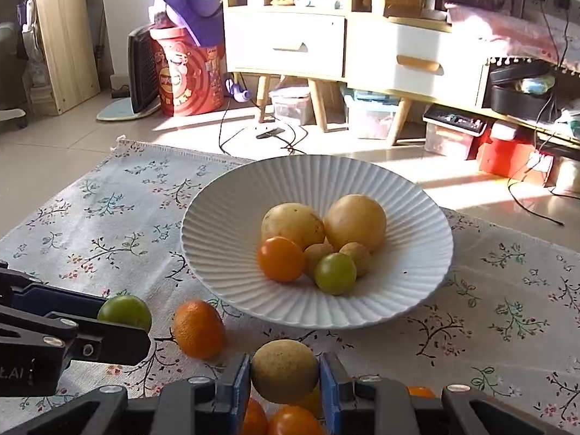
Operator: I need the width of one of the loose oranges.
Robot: 1.3in
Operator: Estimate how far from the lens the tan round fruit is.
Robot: 5.1in
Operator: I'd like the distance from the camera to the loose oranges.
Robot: 9.6in
